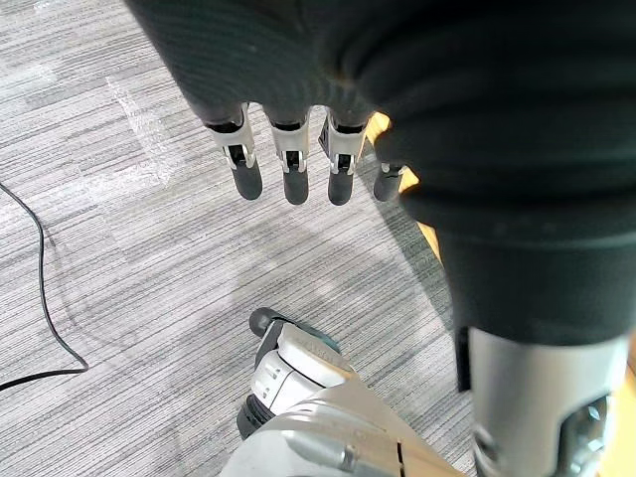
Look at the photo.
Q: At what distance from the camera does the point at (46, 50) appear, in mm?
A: Approx. 592 mm.
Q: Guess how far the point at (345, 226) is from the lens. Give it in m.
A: Approx. 0.634 m.
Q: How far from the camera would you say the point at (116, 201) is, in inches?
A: Approx. 22.2 in.
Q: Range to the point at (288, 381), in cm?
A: Approx. 26.6 cm.
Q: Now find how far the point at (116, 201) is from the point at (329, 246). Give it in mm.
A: Approx. 414 mm.
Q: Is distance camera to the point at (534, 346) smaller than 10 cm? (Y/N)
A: Y.
